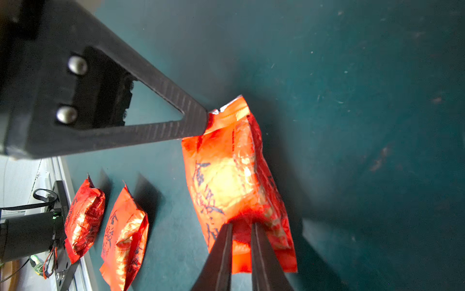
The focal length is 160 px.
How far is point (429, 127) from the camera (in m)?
0.08
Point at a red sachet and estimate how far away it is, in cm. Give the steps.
Position in the image: (83, 221)
Edge pixels: (67, 215), (99, 225)
Span in the image = √((99 - 67)² + (225 - 215)²) = 34 px
Real span ≈ 4.6 cm
Distance = focal length · real span / span in the image = 160 · 4.6 / 34 = 21.6 cm
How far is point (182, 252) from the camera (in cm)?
14.6
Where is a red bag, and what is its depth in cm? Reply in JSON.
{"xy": [233, 190], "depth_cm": 8.9}
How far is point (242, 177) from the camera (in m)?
0.09
